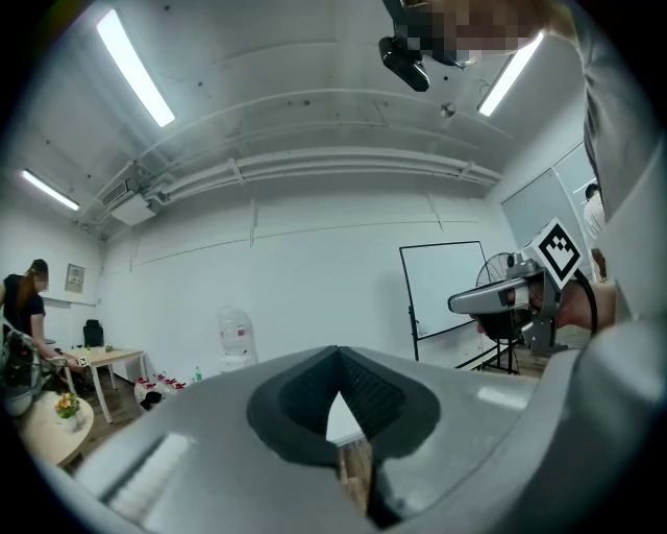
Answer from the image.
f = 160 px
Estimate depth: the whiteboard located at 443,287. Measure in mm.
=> 1330 millimeters.
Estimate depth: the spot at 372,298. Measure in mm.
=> 1593 millimeters.
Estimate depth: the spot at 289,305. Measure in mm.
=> 1546 millimeters.
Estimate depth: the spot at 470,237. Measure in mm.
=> 1833 millimeters.
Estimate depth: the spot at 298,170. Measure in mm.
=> 1522 millimeters.
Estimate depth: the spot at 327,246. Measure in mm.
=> 1701 millimeters.
